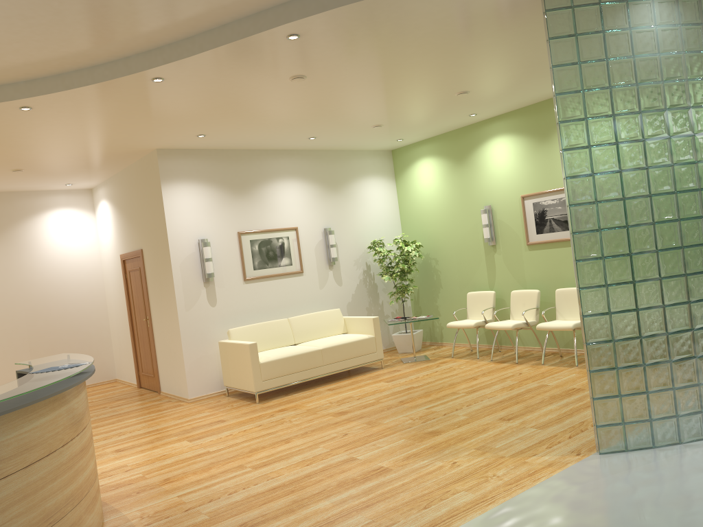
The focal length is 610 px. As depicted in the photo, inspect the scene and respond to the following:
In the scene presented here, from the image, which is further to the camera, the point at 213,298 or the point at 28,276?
the point at 28,276

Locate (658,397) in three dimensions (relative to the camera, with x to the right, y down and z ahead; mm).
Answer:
(2201, 962, 4362)

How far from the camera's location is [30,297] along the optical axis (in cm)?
980

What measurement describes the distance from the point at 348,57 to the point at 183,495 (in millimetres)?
3812

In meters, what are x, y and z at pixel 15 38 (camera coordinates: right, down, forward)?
(-2.42, -1.62, 4.38)

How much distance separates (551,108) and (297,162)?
370 cm

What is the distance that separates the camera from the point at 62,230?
400 inches

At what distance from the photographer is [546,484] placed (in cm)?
398

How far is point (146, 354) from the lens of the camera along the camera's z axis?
9.16 m

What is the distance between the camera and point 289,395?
301 inches

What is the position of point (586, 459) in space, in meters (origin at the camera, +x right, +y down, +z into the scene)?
(1.67, 1.39, 4.31)

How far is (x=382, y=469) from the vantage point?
4627mm

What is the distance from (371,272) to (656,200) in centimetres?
595

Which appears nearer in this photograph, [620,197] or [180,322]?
[620,197]

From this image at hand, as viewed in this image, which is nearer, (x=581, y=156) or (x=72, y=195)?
(x=581, y=156)

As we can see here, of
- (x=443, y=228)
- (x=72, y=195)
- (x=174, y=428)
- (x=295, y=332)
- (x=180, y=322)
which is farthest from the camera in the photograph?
(x=72, y=195)

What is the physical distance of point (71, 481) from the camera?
12.1 ft

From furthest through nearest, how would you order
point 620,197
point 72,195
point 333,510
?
point 72,195 → point 620,197 → point 333,510

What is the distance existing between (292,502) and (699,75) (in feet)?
13.9

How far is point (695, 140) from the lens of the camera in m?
4.41

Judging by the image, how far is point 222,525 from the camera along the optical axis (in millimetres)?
3980

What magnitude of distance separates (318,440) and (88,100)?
12.3 ft

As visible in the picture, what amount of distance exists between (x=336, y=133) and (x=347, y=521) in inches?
226
